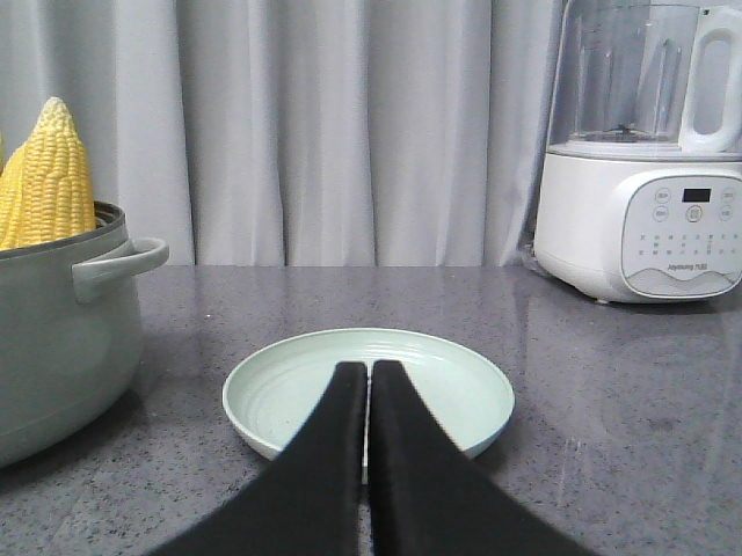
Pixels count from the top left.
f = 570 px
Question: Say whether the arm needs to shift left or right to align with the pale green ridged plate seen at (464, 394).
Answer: right

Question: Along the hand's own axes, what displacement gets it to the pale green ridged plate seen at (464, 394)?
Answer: right 7.1 centimetres, down 16.9 centimetres, forward 25.2 centimetres

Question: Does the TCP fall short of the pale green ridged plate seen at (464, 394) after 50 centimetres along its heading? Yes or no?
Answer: no

